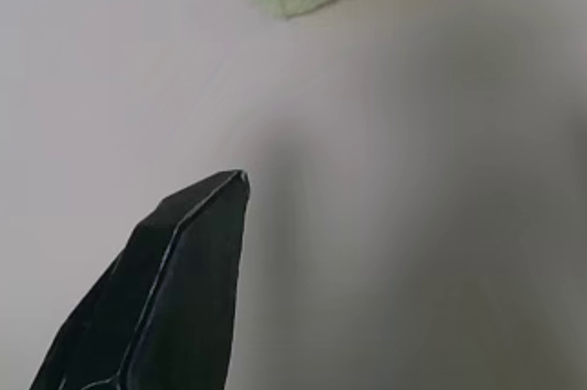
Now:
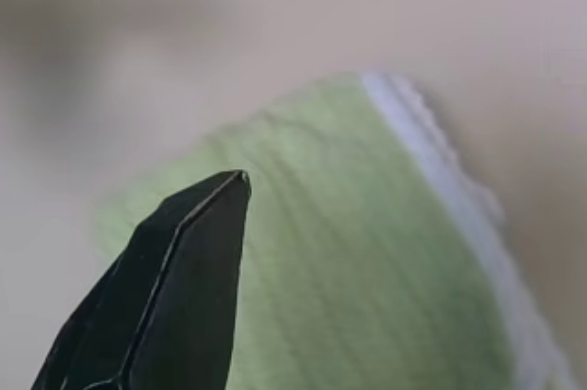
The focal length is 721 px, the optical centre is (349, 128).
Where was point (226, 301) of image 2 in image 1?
on the gripper
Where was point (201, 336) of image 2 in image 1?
on the gripper
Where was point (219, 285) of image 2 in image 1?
on the gripper
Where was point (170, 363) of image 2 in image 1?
on the gripper
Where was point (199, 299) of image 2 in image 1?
on the gripper
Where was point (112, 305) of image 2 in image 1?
on the gripper
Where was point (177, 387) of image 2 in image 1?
on the gripper
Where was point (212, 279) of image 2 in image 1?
on the gripper
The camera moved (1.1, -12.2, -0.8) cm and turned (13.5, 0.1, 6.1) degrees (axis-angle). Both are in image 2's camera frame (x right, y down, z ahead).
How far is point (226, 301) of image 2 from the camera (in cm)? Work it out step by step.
Match in image 1: it moves with the camera, so can't triangulate
Estimated depth ≈ 11.3 cm
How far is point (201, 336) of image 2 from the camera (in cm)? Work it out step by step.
Match in image 1: it moves with the camera, so can't triangulate
Estimated depth ≈ 10.0 cm
